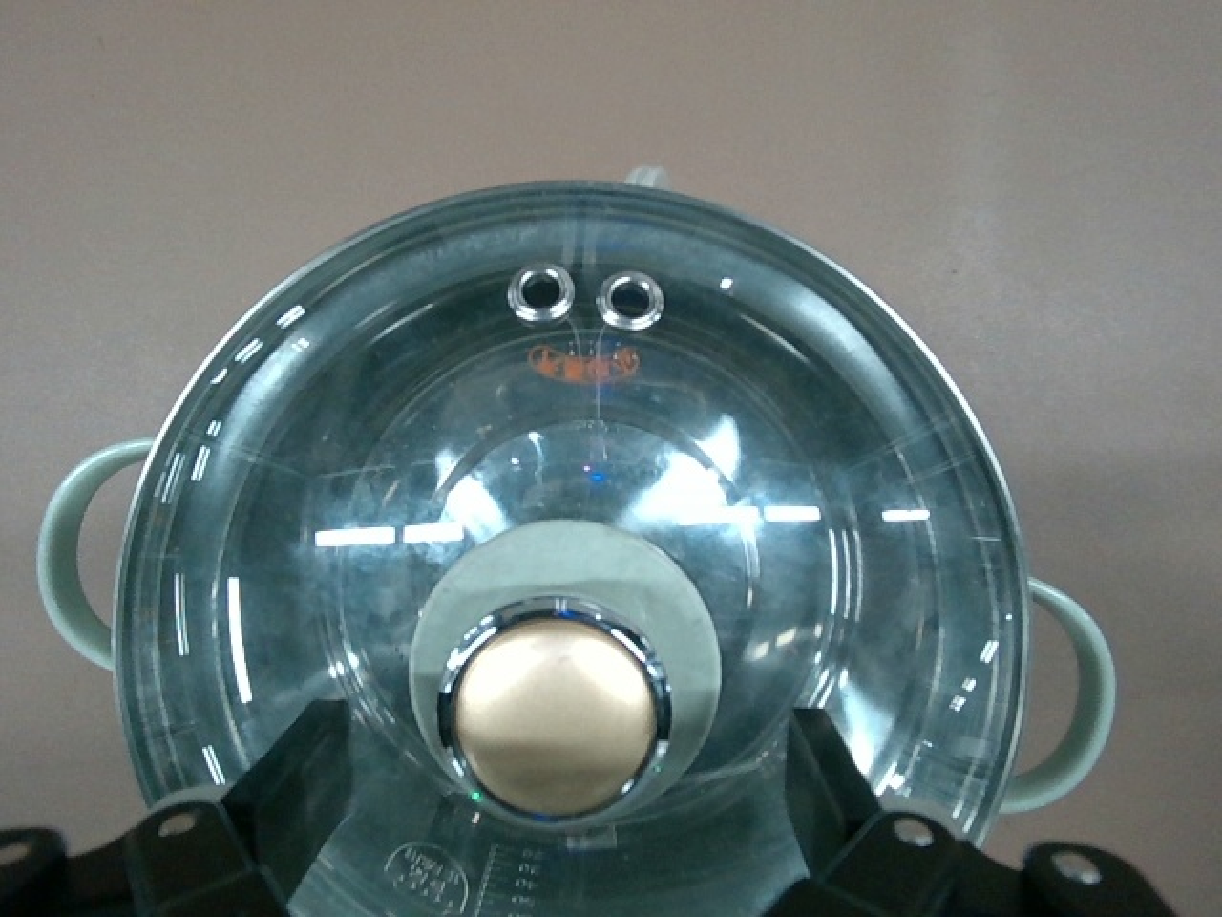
The physical width of the copper knob comes out to 1.5 inches.
The camera sees the copper knob at a depth of 5.4 inches.
